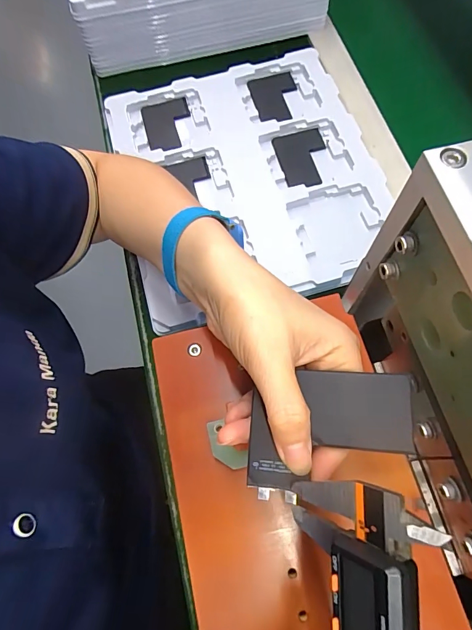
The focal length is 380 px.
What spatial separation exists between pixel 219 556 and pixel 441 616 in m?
0.121

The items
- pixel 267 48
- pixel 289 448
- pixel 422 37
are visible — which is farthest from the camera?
pixel 422 37

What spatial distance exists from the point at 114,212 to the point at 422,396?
278 millimetres

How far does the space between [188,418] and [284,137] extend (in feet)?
1.188

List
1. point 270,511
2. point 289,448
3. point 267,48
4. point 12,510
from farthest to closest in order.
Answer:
point 267,48, point 270,511, point 12,510, point 289,448

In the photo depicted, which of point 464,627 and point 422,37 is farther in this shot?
point 422,37

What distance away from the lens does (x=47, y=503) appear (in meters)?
0.215

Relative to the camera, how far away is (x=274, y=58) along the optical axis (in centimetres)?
48.5

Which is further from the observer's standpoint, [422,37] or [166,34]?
[422,37]

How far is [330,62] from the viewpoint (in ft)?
1.698

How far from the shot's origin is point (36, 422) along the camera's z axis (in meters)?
0.219

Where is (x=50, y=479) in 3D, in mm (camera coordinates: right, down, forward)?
(-106, 94, 220)

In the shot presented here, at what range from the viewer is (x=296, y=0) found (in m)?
0.491

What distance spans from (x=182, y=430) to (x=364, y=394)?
0.116m

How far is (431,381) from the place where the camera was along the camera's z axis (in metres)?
0.187

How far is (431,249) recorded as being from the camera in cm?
16.7

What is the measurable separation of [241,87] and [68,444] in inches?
18.00

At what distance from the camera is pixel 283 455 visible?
182 mm

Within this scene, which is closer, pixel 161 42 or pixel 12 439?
pixel 12 439

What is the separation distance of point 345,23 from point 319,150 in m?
0.505

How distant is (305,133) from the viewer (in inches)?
18.09

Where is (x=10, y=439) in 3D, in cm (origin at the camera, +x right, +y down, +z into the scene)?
(-12.1, 6.7, 20.6)

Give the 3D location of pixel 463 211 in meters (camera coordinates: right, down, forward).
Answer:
(0.080, -0.036, 0.136)
